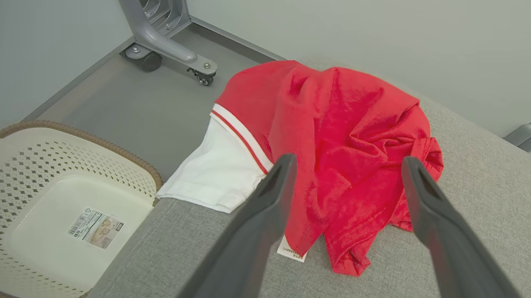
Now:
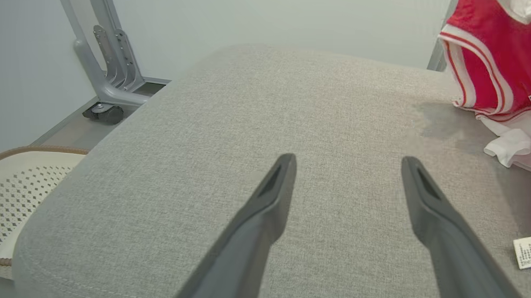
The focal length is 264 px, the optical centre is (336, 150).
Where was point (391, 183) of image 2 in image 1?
out of view
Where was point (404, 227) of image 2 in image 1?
out of view
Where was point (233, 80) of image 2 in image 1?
hidden
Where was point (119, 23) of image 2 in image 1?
out of view
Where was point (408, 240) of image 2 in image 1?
out of view
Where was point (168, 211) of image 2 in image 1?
out of view
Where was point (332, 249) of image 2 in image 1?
out of view
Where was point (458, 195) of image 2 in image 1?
out of view
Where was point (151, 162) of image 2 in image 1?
out of view
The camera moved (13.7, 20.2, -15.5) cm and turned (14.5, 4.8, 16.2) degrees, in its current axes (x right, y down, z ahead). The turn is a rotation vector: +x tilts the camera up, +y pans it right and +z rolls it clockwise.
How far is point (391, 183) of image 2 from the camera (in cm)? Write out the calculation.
Same point in image 1: out of view, so can't triangulate
Estimated depth ~ 27.1 cm
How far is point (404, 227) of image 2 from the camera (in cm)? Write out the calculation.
Same point in image 1: out of view, so can't triangulate
Estimated depth ~ 24.0 cm
